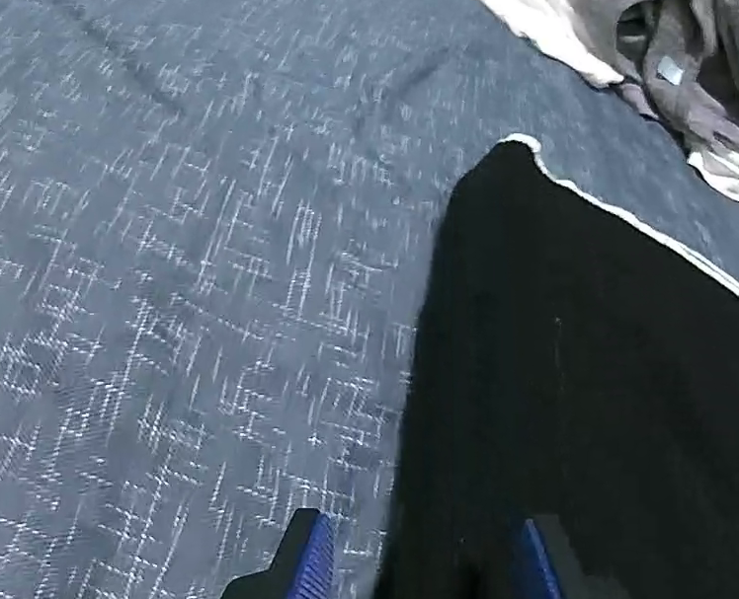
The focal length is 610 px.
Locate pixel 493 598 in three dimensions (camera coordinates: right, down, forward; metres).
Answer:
(0.031, 0.077, 0.142)

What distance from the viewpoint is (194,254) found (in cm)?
20.5

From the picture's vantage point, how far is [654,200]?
0.39 meters

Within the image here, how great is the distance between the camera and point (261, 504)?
0.17m

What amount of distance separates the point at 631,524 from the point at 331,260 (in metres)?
0.14

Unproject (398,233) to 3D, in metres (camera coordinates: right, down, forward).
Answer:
(0.012, -0.027, 0.251)

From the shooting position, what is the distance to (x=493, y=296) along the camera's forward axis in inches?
8.70

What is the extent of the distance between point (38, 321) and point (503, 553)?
15.3 centimetres

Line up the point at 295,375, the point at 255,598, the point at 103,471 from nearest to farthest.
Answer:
the point at 255,598 → the point at 103,471 → the point at 295,375

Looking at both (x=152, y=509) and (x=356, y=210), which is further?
(x=356, y=210)

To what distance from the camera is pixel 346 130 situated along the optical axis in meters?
0.28

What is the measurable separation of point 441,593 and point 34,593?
0.348ft

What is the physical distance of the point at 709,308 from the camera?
0.918 feet

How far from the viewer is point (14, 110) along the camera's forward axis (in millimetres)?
210

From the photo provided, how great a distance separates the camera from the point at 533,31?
0.48 m

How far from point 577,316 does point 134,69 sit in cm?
22.1

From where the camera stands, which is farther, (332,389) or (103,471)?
(332,389)

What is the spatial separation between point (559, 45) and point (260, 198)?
0.37 meters

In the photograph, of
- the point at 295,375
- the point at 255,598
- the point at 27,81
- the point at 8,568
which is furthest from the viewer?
the point at 27,81

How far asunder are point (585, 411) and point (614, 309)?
0.198ft

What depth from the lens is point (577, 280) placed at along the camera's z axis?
0.24m

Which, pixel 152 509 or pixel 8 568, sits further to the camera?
pixel 152 509

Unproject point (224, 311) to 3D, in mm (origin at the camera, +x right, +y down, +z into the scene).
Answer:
(-48, 3, 197)
